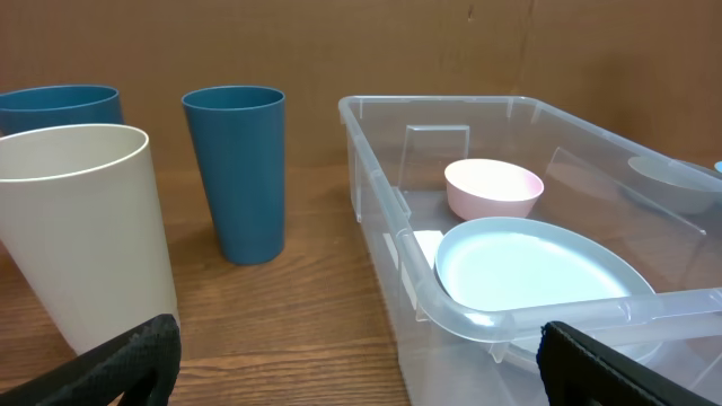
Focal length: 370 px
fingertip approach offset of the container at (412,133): 16.2 inches
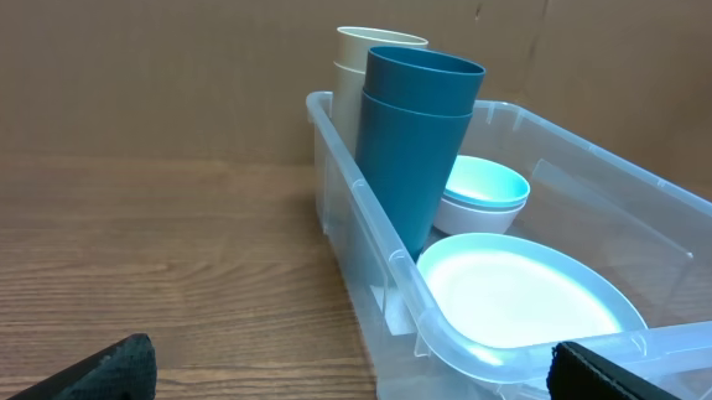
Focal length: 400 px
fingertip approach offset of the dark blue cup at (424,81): 8.3 inches
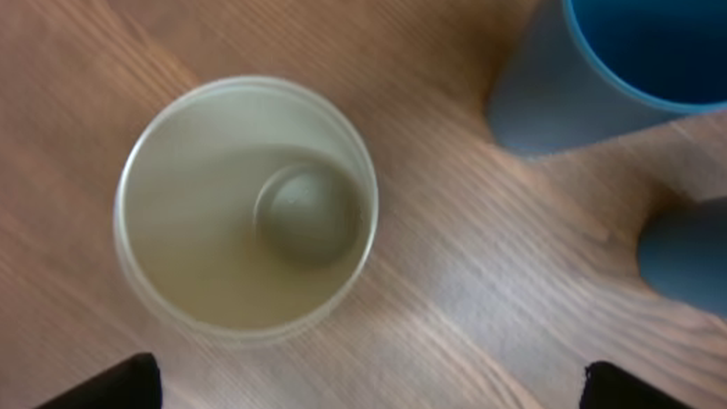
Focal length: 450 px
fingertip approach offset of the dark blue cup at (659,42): 6.4 inches
